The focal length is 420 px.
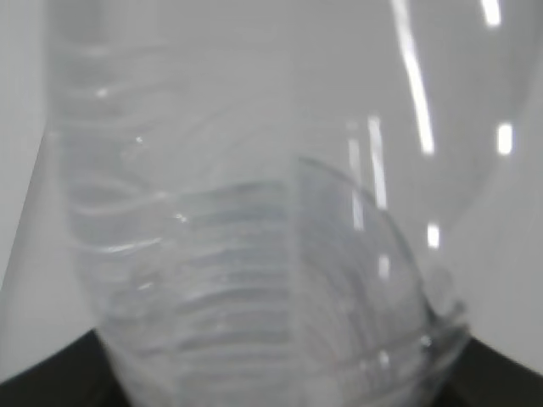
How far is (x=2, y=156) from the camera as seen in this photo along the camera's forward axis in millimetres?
464

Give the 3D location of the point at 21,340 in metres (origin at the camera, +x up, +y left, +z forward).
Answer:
(-0.151, 0.249, 0.415)

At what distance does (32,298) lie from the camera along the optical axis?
432mm

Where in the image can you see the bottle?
(255,281)

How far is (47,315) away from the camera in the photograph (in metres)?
0.424

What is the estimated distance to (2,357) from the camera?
0.407 m

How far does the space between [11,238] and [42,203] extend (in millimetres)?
48

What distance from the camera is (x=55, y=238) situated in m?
0.451

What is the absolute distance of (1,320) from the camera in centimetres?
42.4

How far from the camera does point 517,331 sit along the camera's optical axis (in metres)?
0.317

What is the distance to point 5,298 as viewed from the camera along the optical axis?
1.417ft

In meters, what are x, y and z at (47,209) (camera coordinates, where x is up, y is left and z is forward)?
(-0.023, 0.250, 0.465)
